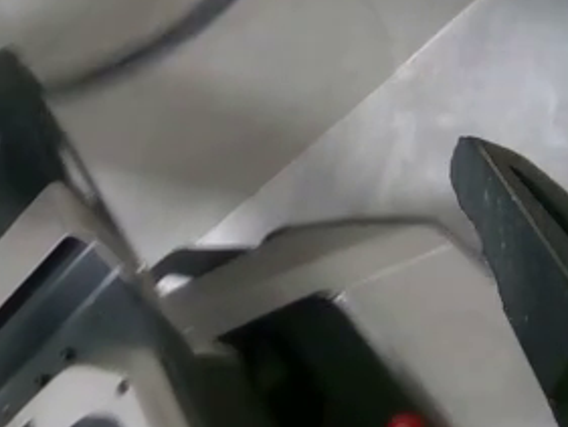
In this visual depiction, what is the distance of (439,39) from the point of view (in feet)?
2.93

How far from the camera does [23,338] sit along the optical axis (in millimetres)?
388

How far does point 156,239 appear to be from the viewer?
93.5 cm

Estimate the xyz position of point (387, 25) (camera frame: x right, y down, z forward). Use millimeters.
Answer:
(127, -240, 863)

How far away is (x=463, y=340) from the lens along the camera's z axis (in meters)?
0.50

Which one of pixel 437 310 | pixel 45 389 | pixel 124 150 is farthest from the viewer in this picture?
pixel 124 150

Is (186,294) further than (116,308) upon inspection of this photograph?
Yes

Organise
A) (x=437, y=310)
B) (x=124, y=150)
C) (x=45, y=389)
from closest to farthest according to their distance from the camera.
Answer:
(x=45, y=389) → (x=437, y=310) → (x=124, y=150)

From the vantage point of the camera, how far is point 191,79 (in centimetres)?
79.0

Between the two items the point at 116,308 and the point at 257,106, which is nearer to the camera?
the point at 116,308

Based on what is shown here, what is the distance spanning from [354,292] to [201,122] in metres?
0.38

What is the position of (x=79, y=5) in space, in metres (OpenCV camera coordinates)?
(-0.214, -0.220, 0.658)

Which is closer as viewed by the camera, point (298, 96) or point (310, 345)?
point (310, 345)

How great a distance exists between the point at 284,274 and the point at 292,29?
1.174 ft

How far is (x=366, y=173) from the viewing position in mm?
862

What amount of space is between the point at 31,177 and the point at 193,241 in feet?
1.82

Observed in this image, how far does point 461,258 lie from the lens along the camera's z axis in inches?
20.45

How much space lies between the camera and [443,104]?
850 mm

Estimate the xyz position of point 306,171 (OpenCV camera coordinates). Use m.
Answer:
(0.026, -0.059, 0.916)

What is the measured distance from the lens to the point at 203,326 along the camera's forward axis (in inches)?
22.84

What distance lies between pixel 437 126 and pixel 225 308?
39.6 centimetres

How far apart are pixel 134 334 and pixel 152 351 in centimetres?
1.8

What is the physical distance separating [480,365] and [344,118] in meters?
0.50
